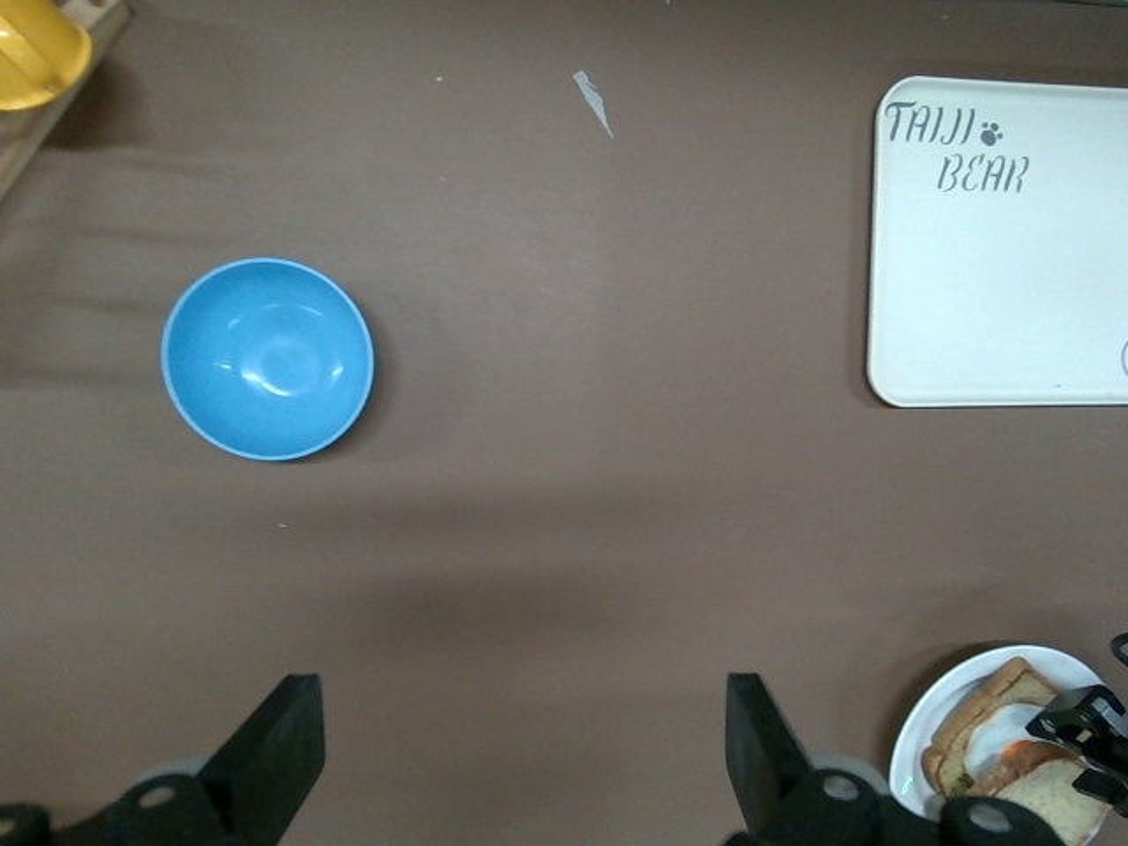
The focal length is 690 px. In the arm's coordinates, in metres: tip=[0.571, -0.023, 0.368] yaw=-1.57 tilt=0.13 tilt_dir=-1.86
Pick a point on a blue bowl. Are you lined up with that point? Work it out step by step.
Blue bowl: at (268, 356)
Where the gripper would land: (495, 452)
Error right in the image ≈ -0.160 m
Error up in the image ≈ 0.078 m
Image right, in the arm's axes = (cos(yaw), sin(yaw)) = (cos(-1.57), sin(-1.57)) = (0.001, -1.000)
Image up, in the arm's axes = (-sin(yaw), cos(yaw)) = (1.000, 0.001)
Move = error right × image right + error up × image up = -0.160 × (0.001, -1.000) + 0.078 × (1.000, 0.001) = (0.078, 0.160) m
New position = tip + move = (0.571, -0.023) + (0.078, 0.160) = (0.649, 0.137) m
Distance to move = √(0.078² + 0.160²) = 0.178 m
Lined up (within 0.02 m)? 0.178 ≥ 0.02, so no
